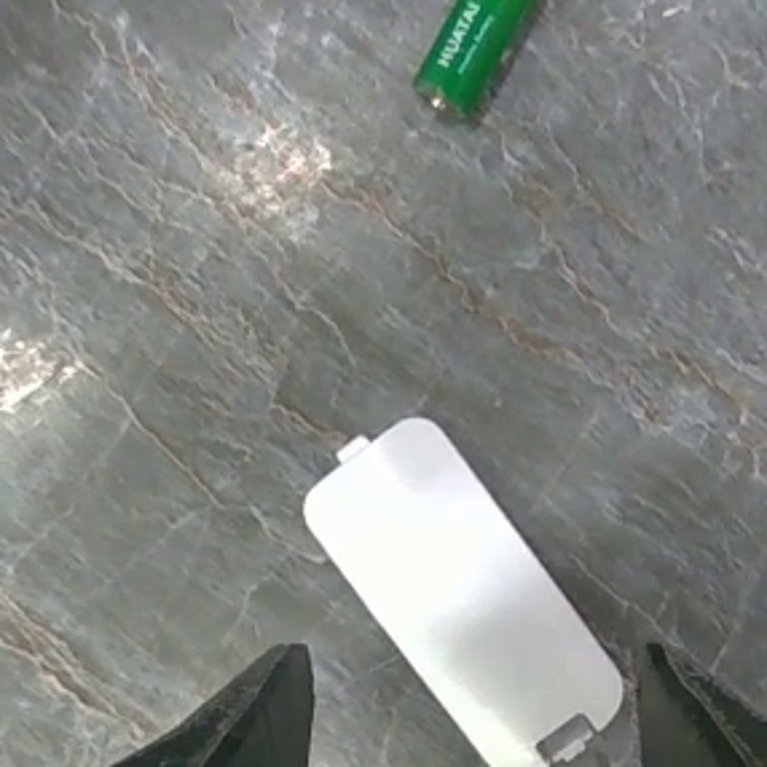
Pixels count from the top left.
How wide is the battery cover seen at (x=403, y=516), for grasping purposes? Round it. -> Approximately 1 inch
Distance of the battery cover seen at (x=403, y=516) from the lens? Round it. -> Approximately 7 inches
